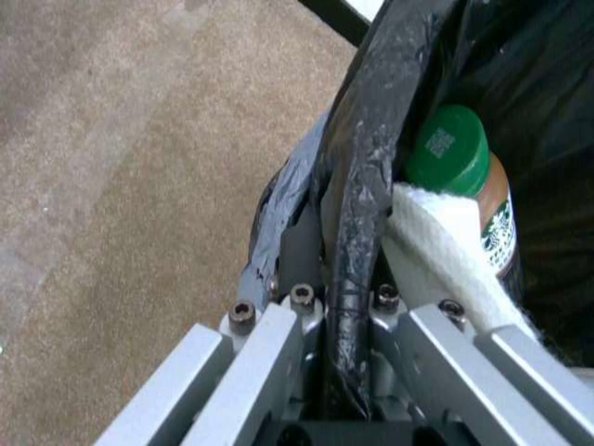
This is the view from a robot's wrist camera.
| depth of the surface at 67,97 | 0.39 meters. |
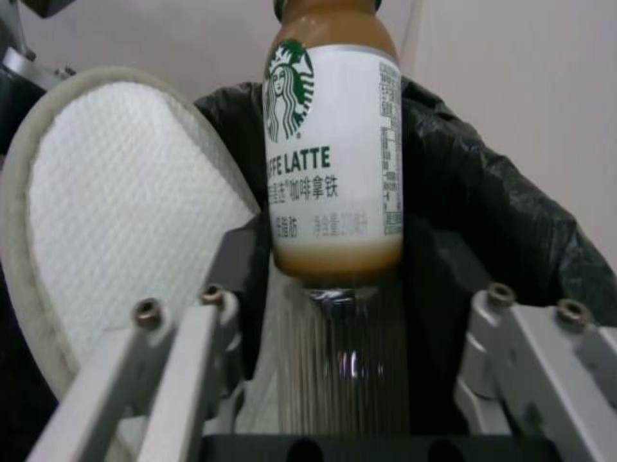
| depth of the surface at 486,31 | 0.58 meters. |
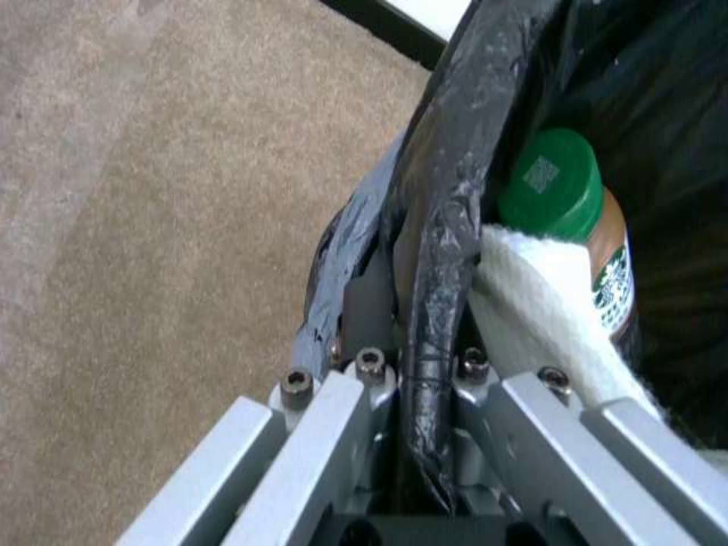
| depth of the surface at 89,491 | 0.34 meters. |
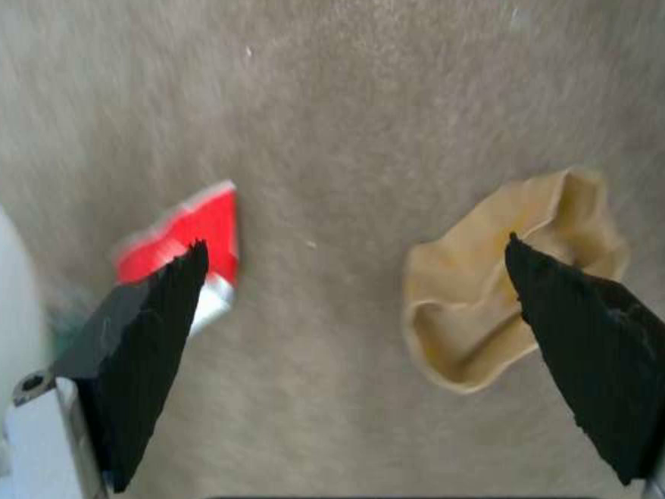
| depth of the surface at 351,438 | 0.38 meters. |
